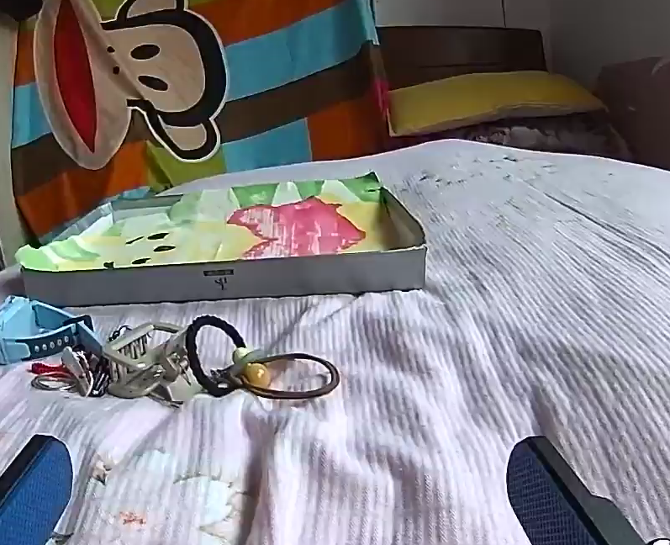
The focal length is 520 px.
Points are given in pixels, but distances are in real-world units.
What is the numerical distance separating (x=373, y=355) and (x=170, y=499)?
0.163m

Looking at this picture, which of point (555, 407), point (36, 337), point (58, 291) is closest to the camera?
point (555, 407)

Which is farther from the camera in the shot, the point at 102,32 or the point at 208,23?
the point at 208,23

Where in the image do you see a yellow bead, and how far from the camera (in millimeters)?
[257,376], 303 millimeters

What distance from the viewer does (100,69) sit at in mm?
1469

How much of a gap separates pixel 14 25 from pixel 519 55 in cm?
183.8

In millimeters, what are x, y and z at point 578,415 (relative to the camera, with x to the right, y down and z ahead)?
(122, 69, 228)

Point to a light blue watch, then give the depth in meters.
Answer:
[29, 335], 0.335 meters

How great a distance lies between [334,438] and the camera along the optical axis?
237 mm

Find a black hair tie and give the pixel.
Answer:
[216, 352]

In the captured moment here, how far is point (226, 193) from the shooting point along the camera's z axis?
0.617 m

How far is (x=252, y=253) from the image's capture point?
19.65 inches

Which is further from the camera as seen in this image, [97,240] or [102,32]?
[102,32]

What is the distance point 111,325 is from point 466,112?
4.064 feet

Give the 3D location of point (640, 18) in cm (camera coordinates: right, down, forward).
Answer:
(91.7, -74.6, 119.8)

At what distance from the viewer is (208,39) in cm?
165.8

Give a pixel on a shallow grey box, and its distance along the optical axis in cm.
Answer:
[223, 285], 39.6 cm

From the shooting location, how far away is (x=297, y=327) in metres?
0.349

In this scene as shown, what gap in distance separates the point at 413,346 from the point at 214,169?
1426 mm

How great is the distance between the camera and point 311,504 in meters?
0.196

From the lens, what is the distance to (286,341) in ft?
1.098
